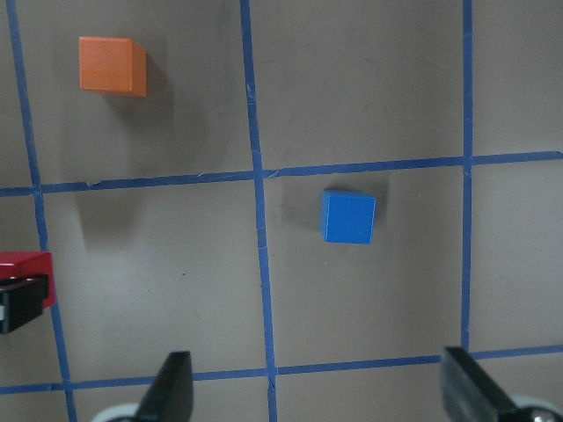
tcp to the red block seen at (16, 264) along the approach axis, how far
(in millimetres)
181
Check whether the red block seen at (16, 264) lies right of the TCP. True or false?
False.
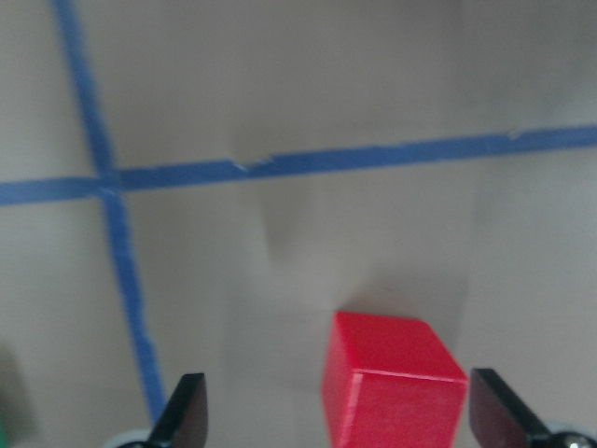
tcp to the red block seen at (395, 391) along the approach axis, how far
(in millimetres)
13
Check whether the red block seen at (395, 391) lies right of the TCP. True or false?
True.
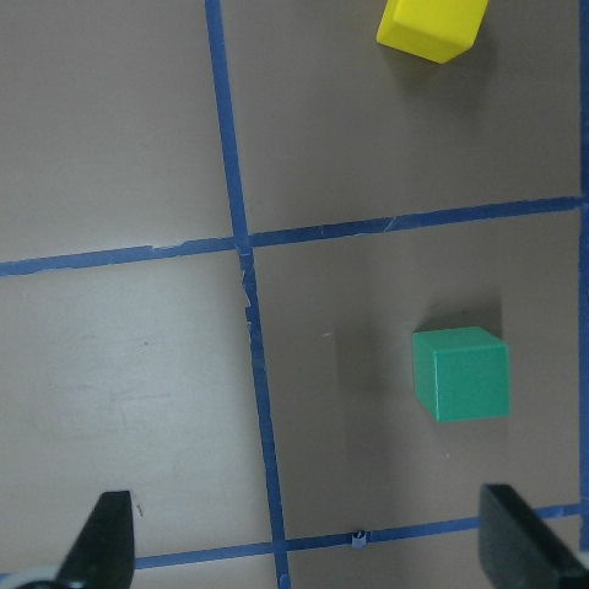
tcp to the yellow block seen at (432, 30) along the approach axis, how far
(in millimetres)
191
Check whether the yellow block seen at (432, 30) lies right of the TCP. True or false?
True.
